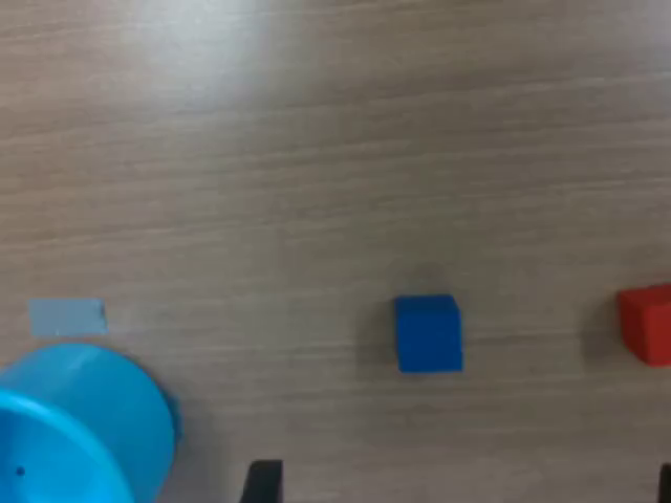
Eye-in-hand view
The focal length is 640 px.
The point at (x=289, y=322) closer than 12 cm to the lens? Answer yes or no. No
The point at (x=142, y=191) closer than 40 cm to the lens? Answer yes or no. Yes
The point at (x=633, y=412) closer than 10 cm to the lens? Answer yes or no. No
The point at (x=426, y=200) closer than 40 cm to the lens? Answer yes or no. Yes
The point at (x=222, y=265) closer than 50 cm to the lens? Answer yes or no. Yes
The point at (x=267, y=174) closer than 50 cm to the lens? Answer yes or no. Yes
